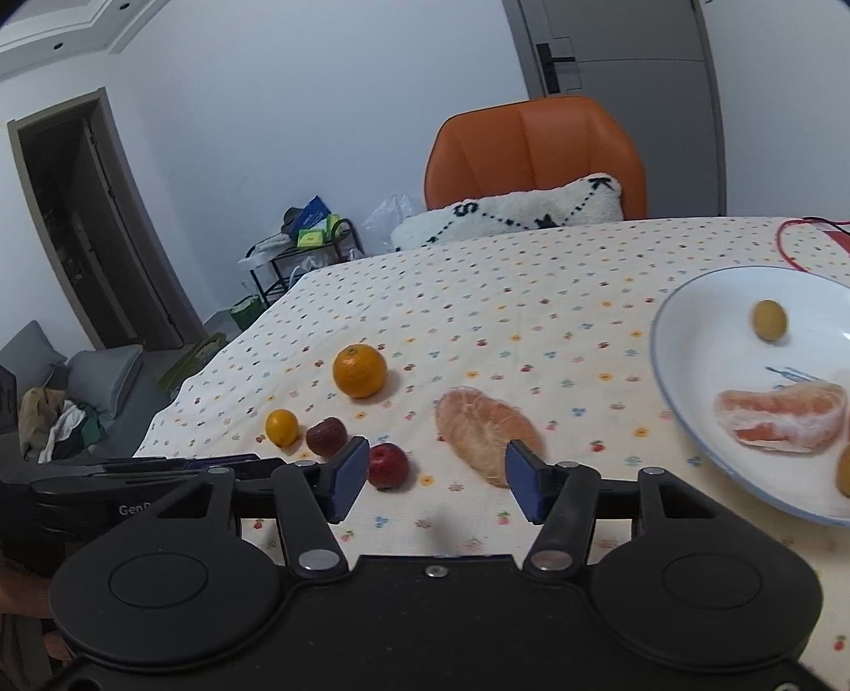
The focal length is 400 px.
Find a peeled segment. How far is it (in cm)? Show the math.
Pixel: (476, 423)
Opposite edges: (461, 459), (509, 406)
Span in pixels = sqrt((509 - 461)^2 + (459 - 406)^2) = 72 px
Real span: about 3.8 cm
Depth = focal length * real span / span in pixels = 400 * 3.8 / 72 = 21.1 cm
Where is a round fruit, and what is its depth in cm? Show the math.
Pixel: (358, 365)
Opposite edges: (332, 371), (386, 371)
Span in pixels = 386 - 332 = 54 px
Real span: about 3.8 cm
Depth = focal length * real span / span in pixels = 400 * 3.8 / 54 = 28.1 cm
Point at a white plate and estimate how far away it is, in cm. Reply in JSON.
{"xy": [706, 348], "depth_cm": 20.3}
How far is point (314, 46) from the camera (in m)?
1.44
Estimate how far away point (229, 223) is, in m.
2.16
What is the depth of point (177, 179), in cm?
202.0
